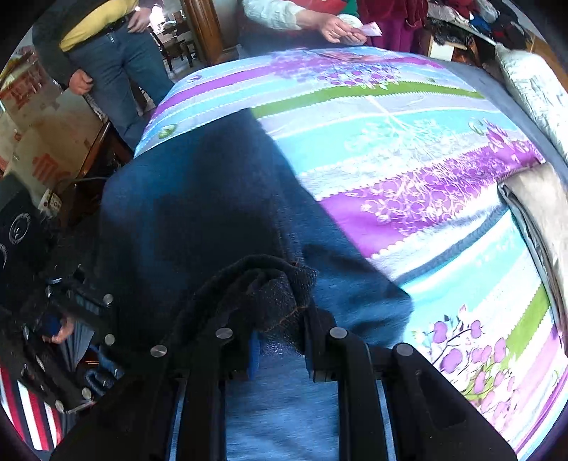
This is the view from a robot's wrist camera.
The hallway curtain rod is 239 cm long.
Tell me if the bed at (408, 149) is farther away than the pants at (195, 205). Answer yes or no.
Yes.

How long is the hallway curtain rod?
239 cm

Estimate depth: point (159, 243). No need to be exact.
19 centimeters.

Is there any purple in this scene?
Yes, there is purple.

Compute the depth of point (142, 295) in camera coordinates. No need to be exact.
16 centimeters.

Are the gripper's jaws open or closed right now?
The gripper looks closed, pinching some fabric.

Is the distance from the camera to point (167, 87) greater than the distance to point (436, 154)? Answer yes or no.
Yes.

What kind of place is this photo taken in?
A bedroom, at a bed

